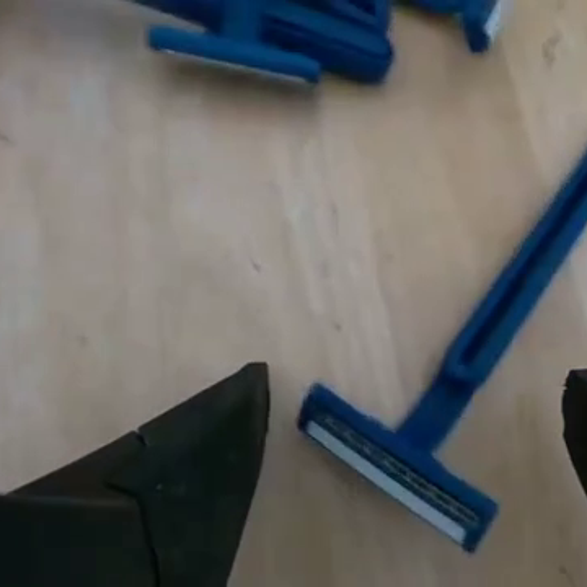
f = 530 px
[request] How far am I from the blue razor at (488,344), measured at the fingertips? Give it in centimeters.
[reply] About 2.0 cm from the blue razor at (488,344).
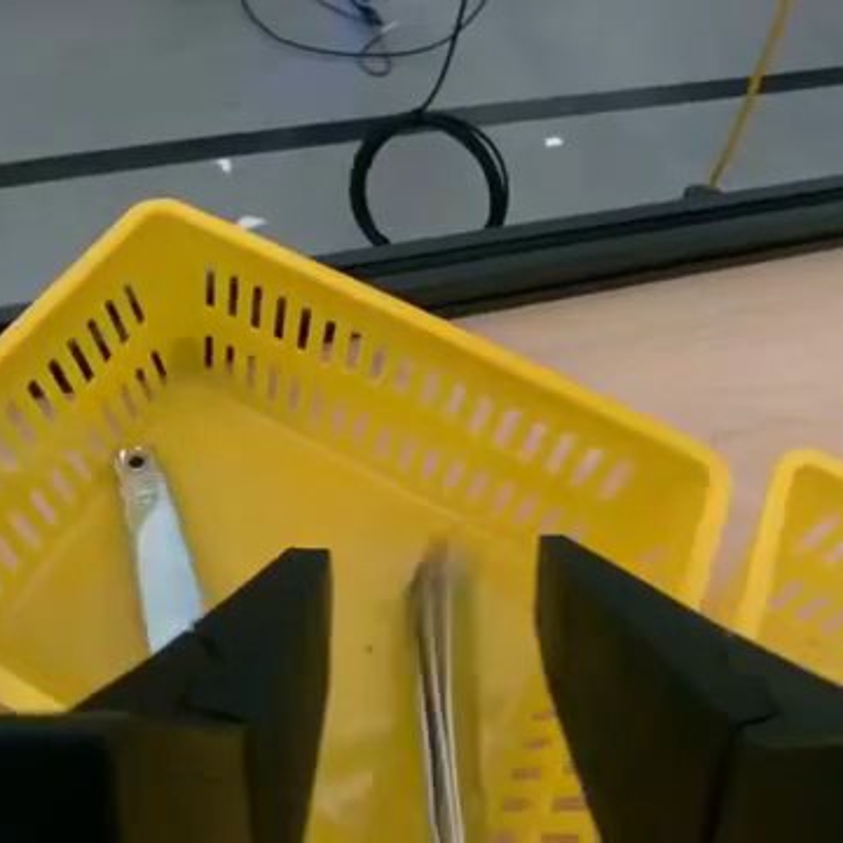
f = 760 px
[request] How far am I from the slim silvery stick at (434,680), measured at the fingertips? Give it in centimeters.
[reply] About 8.6 cm from the slim silvery stick at (434,680).
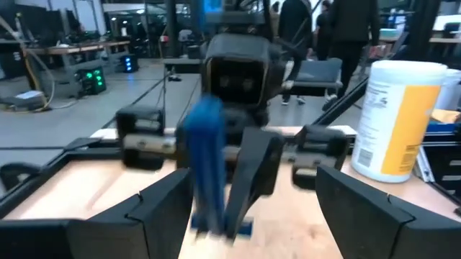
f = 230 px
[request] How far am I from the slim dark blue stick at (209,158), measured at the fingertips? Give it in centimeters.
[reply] About 2.4 cm from the slim dark blue stick at (209,158).
